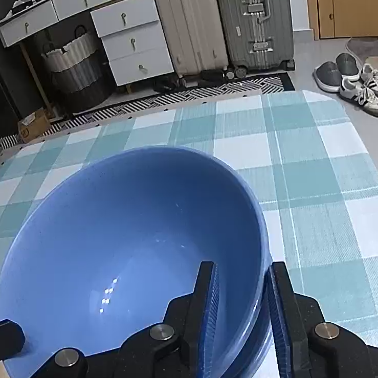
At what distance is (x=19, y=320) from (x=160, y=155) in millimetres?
136

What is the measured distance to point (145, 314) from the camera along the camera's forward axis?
18.7 centimetres

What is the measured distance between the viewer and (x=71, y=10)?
1.50 m

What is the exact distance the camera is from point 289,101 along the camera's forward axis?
519 millimetres

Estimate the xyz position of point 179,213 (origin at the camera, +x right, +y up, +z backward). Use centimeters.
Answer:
(-0.6, -1.6, -19.9)

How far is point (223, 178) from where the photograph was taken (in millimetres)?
167

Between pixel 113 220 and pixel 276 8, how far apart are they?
1625 millimetres

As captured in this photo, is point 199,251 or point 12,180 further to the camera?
point 12,180

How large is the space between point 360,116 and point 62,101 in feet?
6.21

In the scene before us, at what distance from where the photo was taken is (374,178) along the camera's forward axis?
34.5 cm

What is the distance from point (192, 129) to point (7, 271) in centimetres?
40.6

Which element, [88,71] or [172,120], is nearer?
[172,120]

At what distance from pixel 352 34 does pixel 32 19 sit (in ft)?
7.18

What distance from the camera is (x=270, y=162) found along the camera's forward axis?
417 millimetres

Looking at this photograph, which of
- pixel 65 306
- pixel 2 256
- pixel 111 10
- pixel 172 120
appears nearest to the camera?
pixel 65 306

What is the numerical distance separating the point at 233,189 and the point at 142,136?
0.42 meters

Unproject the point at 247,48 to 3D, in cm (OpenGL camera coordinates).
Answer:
(30.3, 78.4, -160.5)

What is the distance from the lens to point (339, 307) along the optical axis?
0.818 ft

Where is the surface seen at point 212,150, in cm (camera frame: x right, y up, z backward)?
(3.5, 5.8, -47.0)

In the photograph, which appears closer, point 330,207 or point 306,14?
point 330,207

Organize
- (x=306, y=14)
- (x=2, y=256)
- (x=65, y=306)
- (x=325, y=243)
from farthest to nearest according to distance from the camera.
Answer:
(x=306, y=14), (x=2, y=256), (x=325, y=243), (x=65, y=306)

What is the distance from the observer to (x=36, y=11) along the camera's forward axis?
1.49 m

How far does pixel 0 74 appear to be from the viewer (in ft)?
5.73
